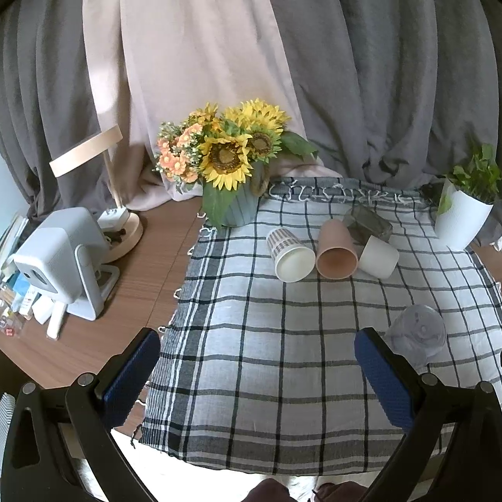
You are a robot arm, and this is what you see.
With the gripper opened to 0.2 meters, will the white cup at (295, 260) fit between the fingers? yes
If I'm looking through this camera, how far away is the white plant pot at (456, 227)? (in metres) 0.40 meters
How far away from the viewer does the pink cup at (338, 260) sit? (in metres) 0.42 meters
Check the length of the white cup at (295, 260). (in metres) 0.10 meters
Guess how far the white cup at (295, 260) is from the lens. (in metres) 0.40 meters
